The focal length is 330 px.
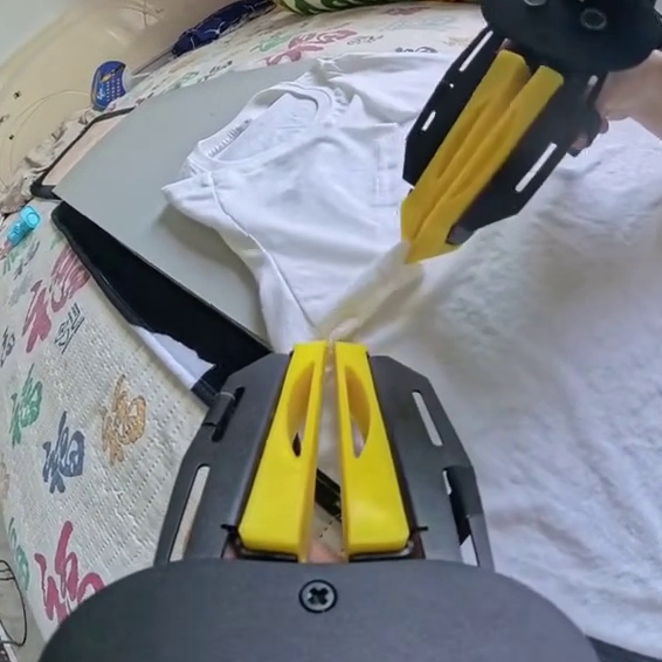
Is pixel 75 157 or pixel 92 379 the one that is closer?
pixel 92 379

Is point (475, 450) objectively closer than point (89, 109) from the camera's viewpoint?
Yes

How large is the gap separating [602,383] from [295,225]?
1.192 ft

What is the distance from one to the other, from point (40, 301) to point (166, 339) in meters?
0.60

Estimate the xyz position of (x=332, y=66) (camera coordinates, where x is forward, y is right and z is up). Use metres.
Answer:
(0.575, 0.006, 0.573)

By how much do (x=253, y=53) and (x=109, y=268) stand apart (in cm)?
115.8

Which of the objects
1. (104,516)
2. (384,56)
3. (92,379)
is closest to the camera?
(104,516)

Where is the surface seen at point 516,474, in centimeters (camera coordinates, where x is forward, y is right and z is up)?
(20.7, 13.8, -10.6)

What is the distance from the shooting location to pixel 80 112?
1.56 m

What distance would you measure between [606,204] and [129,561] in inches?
26.47

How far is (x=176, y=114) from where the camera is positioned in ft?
2.85

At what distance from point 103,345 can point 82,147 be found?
1682 mm

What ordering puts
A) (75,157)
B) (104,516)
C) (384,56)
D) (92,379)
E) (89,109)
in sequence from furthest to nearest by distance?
(89,109) > (75,157) > (384,56) > (92,379) > (104,516)

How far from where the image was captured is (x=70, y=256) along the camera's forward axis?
0.65 m

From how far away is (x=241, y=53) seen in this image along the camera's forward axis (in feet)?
3.63

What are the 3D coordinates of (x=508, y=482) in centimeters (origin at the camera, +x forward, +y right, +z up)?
(20.7, 13.2, -11.1)

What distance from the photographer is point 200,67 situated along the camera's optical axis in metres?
1.24

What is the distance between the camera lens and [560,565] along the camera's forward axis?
165 millimetres

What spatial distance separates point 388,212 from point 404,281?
10.0cm

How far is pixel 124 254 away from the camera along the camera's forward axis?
0.51 meters

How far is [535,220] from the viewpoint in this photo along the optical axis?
0.962ft

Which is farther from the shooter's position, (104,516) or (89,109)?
(89,109)

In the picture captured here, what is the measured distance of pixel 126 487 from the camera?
12.35 inches
